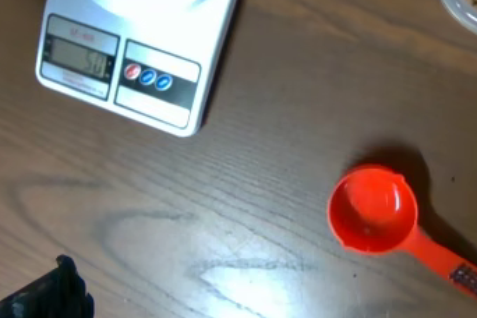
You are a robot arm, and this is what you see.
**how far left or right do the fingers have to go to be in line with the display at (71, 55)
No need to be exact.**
189 millimeters to the left.

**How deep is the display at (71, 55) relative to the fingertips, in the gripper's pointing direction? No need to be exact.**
289 millimeters.

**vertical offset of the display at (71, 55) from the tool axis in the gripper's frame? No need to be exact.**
29 millimeters down.

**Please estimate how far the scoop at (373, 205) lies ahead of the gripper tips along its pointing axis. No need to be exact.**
215 millimeters.

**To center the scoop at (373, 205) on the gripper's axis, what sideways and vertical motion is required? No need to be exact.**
55 millimeters to the right / 124 millimeters down.

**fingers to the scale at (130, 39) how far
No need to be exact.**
312 millimeters.

